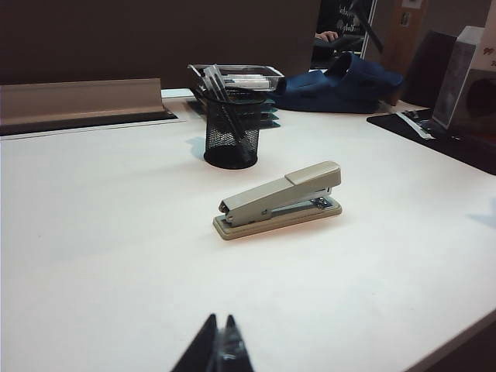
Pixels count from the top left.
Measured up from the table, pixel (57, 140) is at 0.0 cm.
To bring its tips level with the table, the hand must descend 15.2 cm.
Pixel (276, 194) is 3.9 cm above the table.
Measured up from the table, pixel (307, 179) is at 5.0 cm.
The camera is 23.2 cm above the table.
